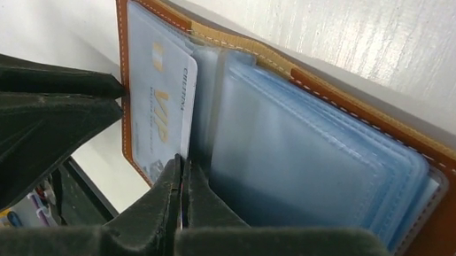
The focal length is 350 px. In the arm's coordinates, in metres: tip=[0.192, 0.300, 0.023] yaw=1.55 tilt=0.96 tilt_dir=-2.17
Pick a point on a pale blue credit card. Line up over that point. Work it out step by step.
Pale blue credit card: at (162, 65)
Where the gripper would land: (202, 160)
Error right in the picture ≈ -0.012 m
Error up in the picture ≈ 0.044 m
Picture right, in the arm's axes = (cos(yaw), sin(yaw)) = (cos(1.55), sin(1.55)) = (0.021, 1.000)
Picture up, in the arm's axes = (-sin(yaw), cos(yaw)) = (-1.000, 0.021)
Move = error right × picture right + error up × picture up = -0.012 × (0.021, 1.000) + 0.044 × (-1.000, 0.021) = (-0.044, -0.011) m
Target = tip + move = (0.192, 0.300) + (-0.044, -0.011) = (0.148, 0.289) m
Distance to move = √((-0.044)² + (-0.011)²) = 0.045 m
Lined up before moving (within 0.02 m)? 0.045 ≥ 0.02, so no
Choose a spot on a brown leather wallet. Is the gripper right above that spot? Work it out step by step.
Brown leather wallet: at (443, 251)
Where the gripper would land: (202, 160)
Error right in the picture ≈ 0.093 m
Error up in the picture ≈ 0.017 m (measured parallel to the ground, though from here the point appears below the landing spot)
Picture right, in the arm's axes = (cos(yaw), sin(yaw)) = (cos(1.55), sin(1.55)) = (0.021, 1.000)
Picture up, in the arm's axes = (-sin(yaw), cos(yaw)) = (-1.000, 0.021)
Move = error right × picture right + error up × picture up = 0.093 × (0.021, 1.000) + 0.017 × (-1.000, 0.021) = (-0.015, 0.093) m
Target = tip + move = (0.192, 0.300) + (-0.015, 0.093) = (0.177, 0.393) m
Distance to move = √((-0.015)² + 0.093²) = 0.094 m
Lined up (within 0.02 m)? 0.094 ≥ 0.02, so no
